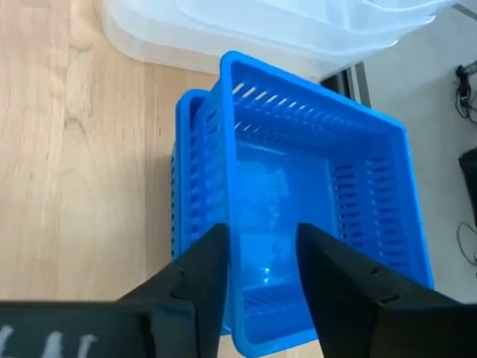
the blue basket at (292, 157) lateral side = right
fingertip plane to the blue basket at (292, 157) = 13 centimetres
